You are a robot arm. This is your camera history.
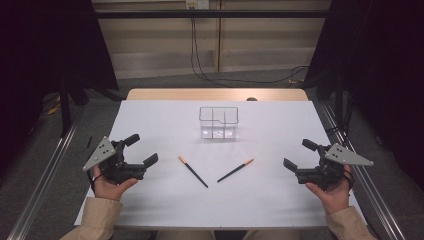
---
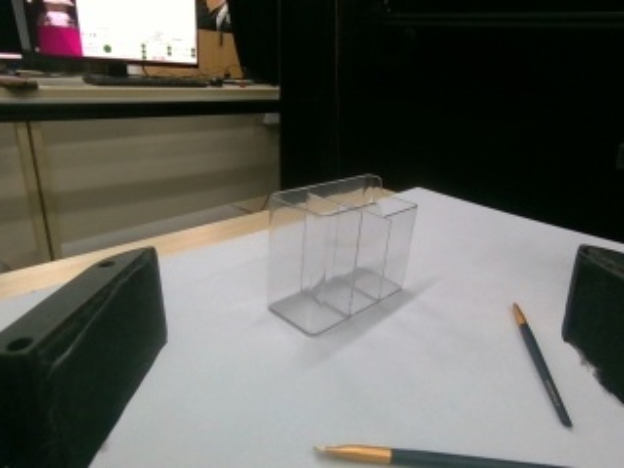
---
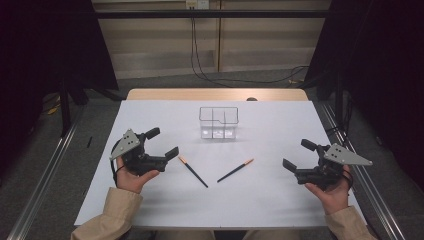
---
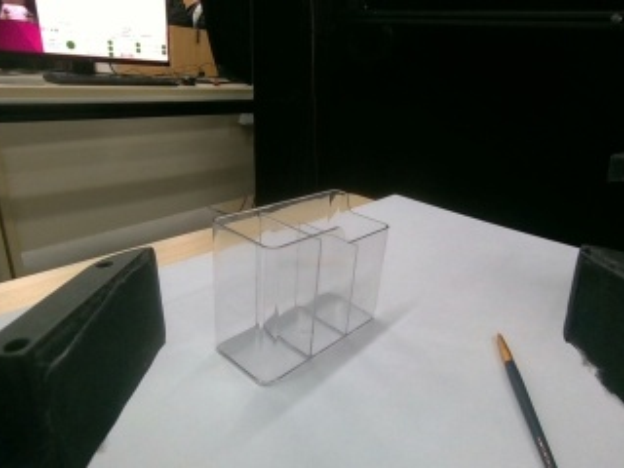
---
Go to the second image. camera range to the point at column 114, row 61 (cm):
161.5
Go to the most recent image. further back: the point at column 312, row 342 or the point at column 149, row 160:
point at column 149, row 160
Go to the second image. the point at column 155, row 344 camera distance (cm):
8.4
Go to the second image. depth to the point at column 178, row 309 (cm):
35.2
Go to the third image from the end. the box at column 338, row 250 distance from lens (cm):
31.2
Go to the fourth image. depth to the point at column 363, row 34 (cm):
124.7
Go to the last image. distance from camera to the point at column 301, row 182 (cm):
150.8
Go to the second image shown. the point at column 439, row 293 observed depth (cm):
40.7
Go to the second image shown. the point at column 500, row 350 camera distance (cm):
32.7
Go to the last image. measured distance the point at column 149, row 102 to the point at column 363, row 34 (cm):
65.0
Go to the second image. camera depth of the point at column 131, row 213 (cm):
155.4
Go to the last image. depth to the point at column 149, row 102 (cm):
117.9
